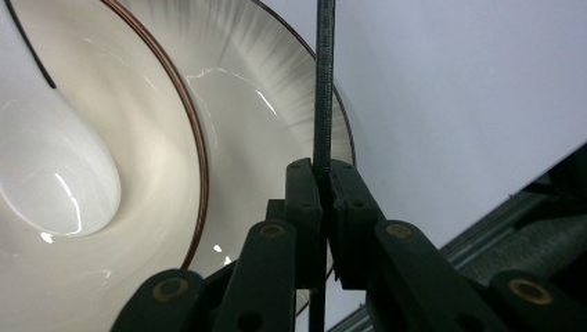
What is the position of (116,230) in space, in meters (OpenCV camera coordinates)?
(-0.080, 0.029, 0.136)

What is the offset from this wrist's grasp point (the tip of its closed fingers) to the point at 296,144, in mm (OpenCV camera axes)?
(-7, -17, 43)

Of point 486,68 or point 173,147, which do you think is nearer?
point 173,147

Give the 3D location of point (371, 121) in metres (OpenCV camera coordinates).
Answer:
(0.044, -0.025, 0.167)

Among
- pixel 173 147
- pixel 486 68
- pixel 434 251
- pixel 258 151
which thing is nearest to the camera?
pixel 434 251

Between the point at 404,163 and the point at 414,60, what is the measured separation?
5.8cm

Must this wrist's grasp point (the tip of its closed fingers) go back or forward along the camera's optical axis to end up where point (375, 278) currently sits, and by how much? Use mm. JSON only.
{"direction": "back", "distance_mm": 40}

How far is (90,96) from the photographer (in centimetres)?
12.6

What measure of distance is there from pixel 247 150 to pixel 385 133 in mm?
78

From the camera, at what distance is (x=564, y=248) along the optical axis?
1.173 meters

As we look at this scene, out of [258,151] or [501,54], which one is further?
[501,54]

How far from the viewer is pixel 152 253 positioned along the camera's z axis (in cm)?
14.0

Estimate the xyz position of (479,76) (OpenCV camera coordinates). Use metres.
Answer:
(0.109, -0.052, 0.175)

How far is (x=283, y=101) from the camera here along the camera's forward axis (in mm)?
147

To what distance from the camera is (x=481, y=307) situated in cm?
4.9

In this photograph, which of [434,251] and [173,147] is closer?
[434,251]

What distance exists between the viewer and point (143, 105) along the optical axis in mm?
129

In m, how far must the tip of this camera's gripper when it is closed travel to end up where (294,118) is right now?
0.049

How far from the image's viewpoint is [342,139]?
13.4 centimetres

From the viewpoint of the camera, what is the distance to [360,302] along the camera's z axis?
0.192 m

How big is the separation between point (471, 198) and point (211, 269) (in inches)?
6.32

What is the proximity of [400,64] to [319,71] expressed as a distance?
0.327 ft

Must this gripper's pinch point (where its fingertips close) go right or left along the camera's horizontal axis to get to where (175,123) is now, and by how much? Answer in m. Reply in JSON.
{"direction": "left", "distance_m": 0.060}

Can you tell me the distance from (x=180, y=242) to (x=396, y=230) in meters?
0.106

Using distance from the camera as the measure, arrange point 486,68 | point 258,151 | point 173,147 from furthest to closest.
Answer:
point 486,68
point 258,151
point 173,147

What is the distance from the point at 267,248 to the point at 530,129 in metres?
0.200

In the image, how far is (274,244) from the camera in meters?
0.067
